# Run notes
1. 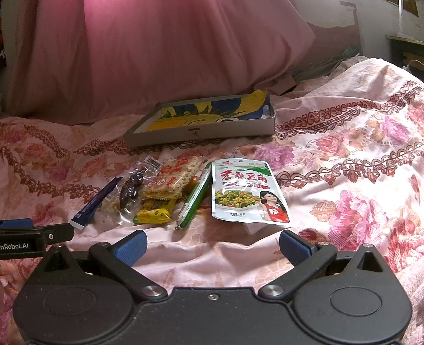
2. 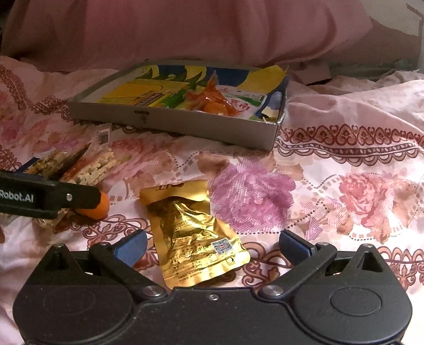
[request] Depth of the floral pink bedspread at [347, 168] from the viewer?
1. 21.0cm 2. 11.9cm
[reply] 1
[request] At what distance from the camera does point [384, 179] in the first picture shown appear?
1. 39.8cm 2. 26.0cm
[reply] 2
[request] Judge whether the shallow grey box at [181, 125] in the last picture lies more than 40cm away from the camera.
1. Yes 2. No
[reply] 2
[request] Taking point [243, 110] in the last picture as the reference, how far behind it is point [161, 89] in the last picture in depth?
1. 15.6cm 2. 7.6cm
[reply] 2
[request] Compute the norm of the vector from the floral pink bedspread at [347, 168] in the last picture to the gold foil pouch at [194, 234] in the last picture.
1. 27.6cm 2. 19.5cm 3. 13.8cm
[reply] 2
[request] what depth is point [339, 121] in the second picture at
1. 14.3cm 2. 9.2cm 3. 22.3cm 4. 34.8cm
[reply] 3
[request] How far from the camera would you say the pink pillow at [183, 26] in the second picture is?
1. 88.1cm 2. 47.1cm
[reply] 2
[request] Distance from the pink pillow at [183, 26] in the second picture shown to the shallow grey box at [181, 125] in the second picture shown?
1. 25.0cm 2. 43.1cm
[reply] 2
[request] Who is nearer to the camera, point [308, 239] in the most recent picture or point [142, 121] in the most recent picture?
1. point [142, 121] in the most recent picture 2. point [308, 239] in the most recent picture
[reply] 2
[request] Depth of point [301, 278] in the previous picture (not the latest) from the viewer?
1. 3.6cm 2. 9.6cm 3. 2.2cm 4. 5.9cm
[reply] 4
